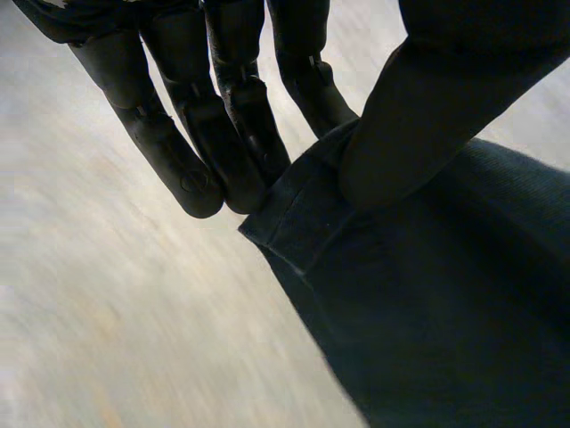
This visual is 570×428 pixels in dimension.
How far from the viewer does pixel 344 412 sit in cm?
50.6

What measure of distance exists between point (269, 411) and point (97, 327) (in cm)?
31.2

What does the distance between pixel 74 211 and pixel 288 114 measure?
47.5 cm

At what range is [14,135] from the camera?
77.2 cm

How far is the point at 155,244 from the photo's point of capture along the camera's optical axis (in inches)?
25.10

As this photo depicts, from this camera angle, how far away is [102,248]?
2.097ft

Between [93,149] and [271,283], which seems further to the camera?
[93,149]

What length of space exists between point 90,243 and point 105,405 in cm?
27.9

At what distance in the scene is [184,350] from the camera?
55.3 cm

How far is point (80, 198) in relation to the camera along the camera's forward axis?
27.26 inches

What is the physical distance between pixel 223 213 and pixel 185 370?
275 millimetres

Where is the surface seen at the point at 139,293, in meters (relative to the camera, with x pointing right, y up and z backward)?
(-0.251, -0.132, -0.597)

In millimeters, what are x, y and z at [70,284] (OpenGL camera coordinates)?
(-378, -119, -610)

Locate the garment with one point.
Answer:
(427, 302)

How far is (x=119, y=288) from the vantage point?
0.60 metres

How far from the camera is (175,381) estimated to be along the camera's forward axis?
0.53 m

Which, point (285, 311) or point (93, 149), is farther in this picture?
point (93, 149)
